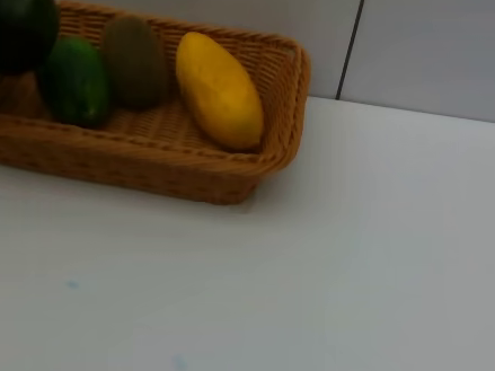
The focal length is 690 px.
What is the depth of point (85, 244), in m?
0.524
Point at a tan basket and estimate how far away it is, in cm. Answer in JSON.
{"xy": [153, 151], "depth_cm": 50.3}
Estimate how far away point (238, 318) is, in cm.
48.7
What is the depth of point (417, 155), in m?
0.634
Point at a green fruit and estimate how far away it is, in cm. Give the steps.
Location: (73, 78)
Edges: (37, 82), (107, 82)
Apparent span = 107 - 37 = 70 px
Real span ≈ 5.9 cm
Distance = focal length × real span / apparent span = 690 × 5.9 / 70 = 58.2 cm
